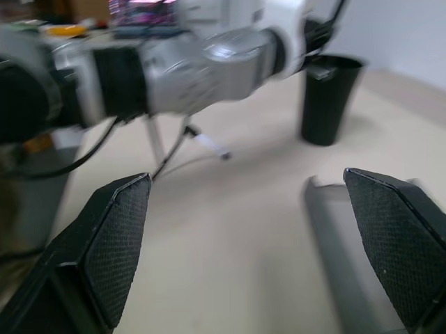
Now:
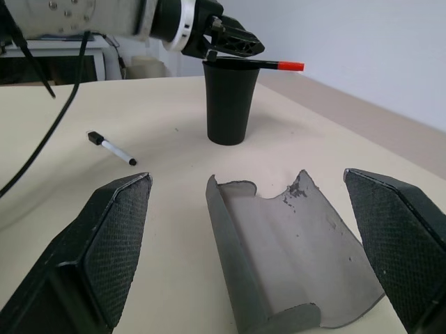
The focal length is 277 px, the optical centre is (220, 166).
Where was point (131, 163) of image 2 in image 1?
[224, 157]
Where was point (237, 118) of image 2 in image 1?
[333, 119]
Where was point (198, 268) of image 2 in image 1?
[300, 269]
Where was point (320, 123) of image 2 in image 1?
[424, 126]
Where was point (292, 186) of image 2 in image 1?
hidden
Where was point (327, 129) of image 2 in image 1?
[433, 134]
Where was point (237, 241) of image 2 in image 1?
[347, 248]
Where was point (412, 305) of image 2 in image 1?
on the gripper
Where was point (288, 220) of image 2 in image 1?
hidden
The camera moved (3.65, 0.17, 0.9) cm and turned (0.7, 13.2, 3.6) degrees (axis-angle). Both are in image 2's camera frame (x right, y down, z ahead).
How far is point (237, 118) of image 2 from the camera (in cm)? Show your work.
In image 1: (333, 119)
Lens distortion: small
With the camera's turn undone = (333, 119) rotated by (-0.7, -13.2, -3.6) degrees = (261, 121)
Shift in x = 261 − 237 = 24 px
Pixels from centre = 261 − 220 = 41 px
Depth = (focal length × move right − pixels from centre × move ahead) / shift = (277 × 3.65 − 41 × 0.9) / 24 = (1011.05 − 36.9) / 24 = 974.15 / 24 = 40.6 cm
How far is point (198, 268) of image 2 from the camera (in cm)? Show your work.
In image 1: (300, 269)
Lens distortion: small
With the camera's turn undone = (300, 269) rotated by (-0.7, -13.2, -3.6) degrees = (240, 266)
Shift in x = 240 − 198 = 42 px
Pixels from centre = 240 − 220 = 20 px
Depth = (focal length × move right − pixels from centre × move ahead) / shift = (277 × 3.65 − 20 × 0.9) / 42 = (1011.05 − 18) / 42 = 993.05 / 42 = 23.6 cm
